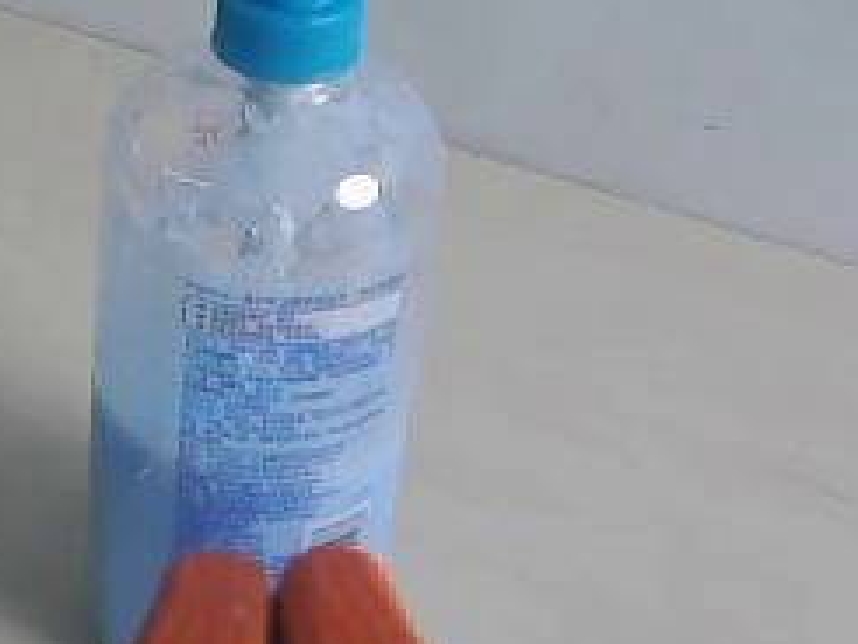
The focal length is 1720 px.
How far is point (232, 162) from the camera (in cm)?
40.1
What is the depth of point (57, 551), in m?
0.537
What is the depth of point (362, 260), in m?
0.406
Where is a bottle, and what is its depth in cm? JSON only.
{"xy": [274, 166], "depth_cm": 40.0}
